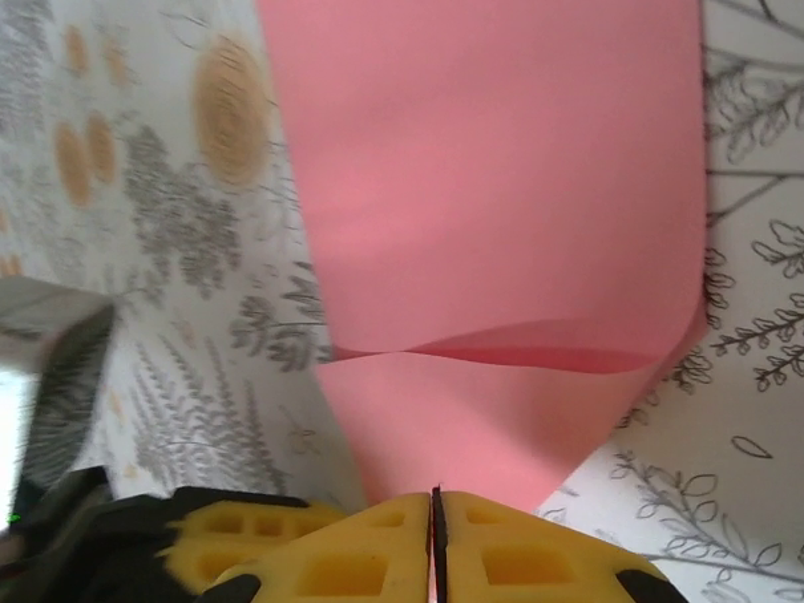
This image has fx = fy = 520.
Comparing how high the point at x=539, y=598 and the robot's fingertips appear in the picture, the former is lower.
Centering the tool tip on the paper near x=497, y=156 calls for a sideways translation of 12 mm to the right.
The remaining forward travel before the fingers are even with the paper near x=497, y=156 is 34 mm.
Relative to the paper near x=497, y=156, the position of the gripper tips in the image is lower.
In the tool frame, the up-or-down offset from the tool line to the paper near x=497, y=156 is 58 mm up.
